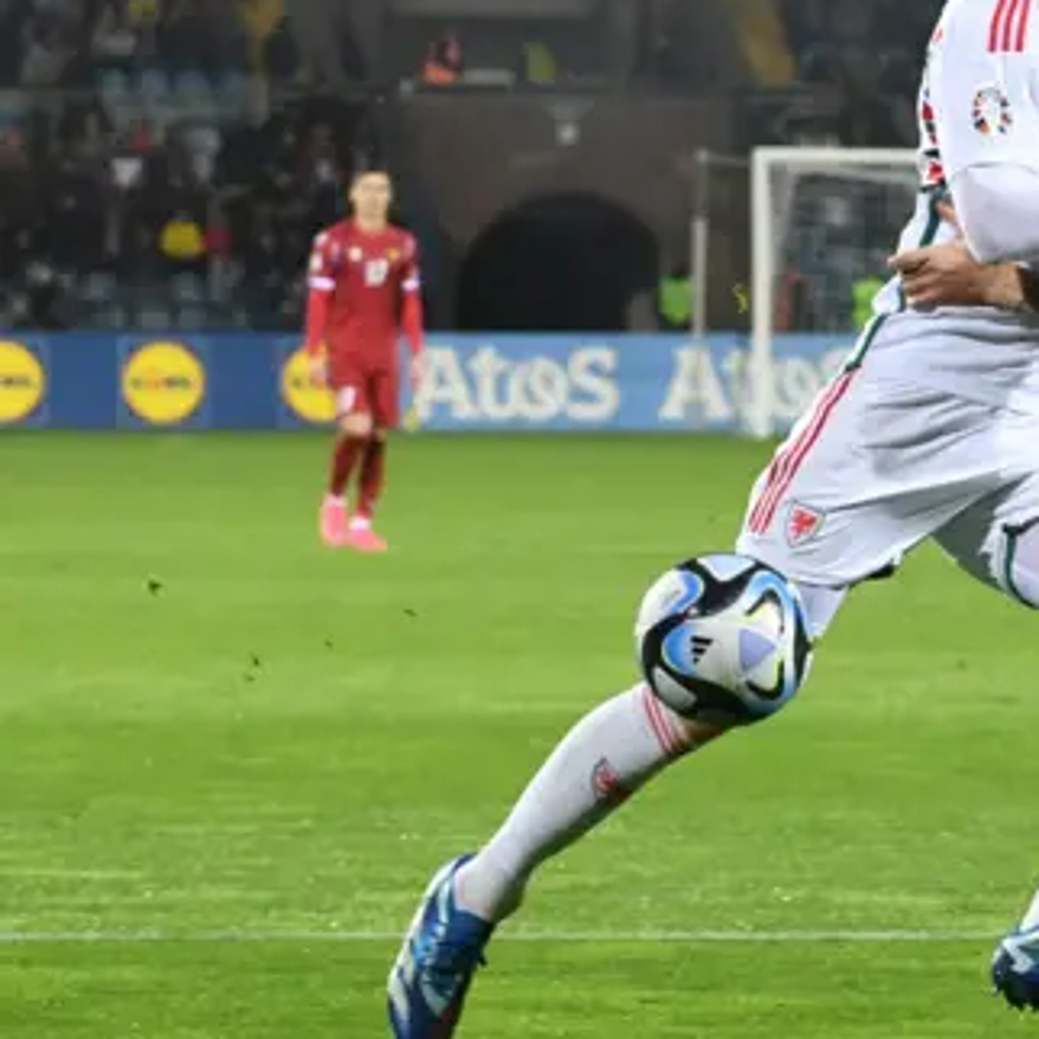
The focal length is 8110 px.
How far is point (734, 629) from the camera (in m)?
11.63
